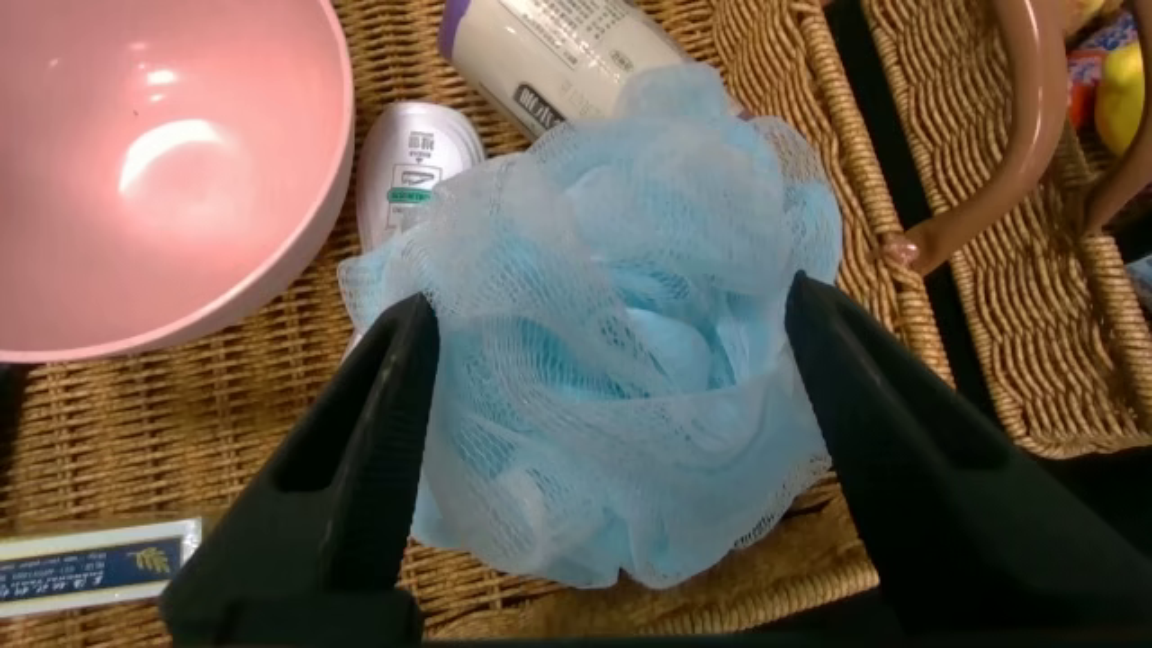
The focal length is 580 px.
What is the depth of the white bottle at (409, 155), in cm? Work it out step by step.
True size ≈ 5.1 cm
Edge pixels: (357, 200), (460, 112)
Apparent size = √((460 - 357)² + (200 - 112)²) = 135 px
Distance from the camera = focal length × true size / apparent size = 580 × 5.1 / 135 = 21.9 cm
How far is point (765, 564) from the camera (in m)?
0.194
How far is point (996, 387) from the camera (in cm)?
25.6
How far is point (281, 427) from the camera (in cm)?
21.4
